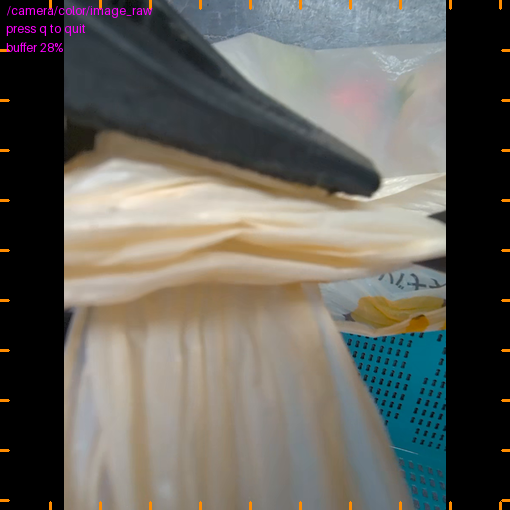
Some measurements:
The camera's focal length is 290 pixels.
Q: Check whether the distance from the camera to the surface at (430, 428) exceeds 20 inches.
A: no
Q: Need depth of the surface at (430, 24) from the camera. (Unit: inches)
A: 10.5 inches
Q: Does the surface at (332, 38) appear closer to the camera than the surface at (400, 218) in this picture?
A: no
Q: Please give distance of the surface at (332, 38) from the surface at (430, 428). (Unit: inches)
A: 18.5 inches
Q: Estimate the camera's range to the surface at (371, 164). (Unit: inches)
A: 2.7 inches
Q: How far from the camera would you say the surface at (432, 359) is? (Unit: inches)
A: 13.8 inches
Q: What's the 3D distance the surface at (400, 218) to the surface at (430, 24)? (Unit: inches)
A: 12.2 inches
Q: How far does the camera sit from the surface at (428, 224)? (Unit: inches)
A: 2.9 inches
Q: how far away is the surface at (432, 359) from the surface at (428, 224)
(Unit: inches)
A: 13.6 inches
